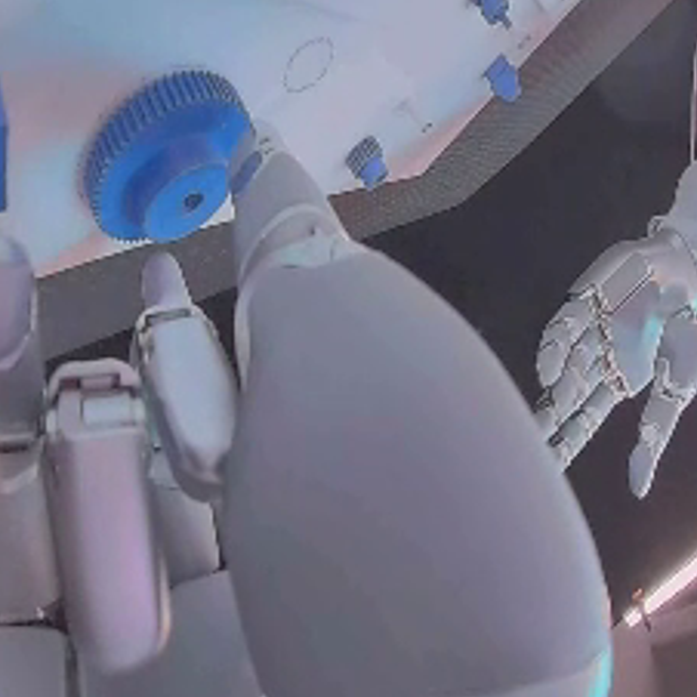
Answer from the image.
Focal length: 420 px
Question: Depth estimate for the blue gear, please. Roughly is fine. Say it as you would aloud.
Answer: One hundred fifteen millimetres

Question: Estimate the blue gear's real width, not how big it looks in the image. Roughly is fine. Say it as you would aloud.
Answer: Fifty-four millimetres

